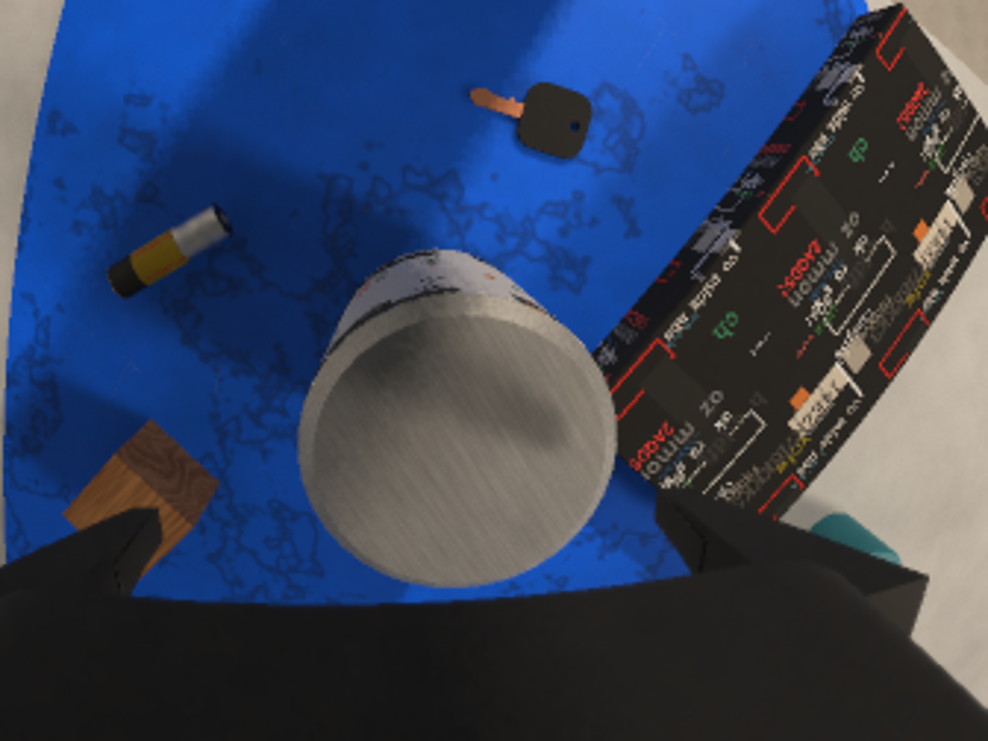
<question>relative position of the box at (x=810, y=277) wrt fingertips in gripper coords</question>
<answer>Right 0.15 m, then up 0.04 m, then forward 0.09 m.</answer>
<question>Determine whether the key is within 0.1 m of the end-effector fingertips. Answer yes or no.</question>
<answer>No.</answer>
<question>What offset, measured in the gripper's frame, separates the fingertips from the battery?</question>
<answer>Left 0.08 m, then up 0.05 m, then forward 0.11 m.</answer>
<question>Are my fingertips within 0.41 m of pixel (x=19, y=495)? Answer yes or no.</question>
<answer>Yes.</answer>
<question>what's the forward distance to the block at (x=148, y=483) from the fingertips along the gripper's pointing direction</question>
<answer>About 0.09 m.</answer>
